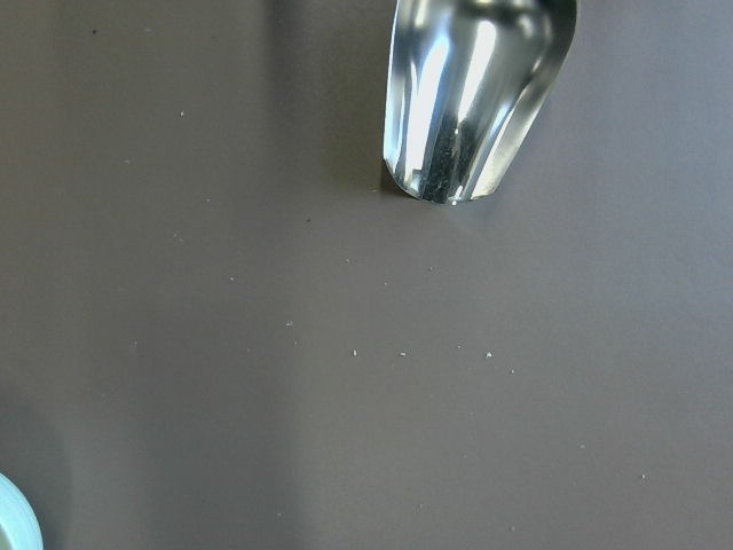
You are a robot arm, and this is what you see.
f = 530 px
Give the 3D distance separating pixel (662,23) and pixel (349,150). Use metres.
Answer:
roughly 0.206 metres
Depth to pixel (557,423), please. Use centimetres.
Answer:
roughly 32.0 centimetres
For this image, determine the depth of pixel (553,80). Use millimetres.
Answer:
roughly 301 millimetres
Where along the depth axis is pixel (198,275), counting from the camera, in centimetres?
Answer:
roughly 31.0 centimetres
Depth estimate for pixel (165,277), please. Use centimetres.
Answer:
roughly 30.9 centimetres
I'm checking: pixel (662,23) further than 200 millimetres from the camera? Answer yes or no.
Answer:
yes
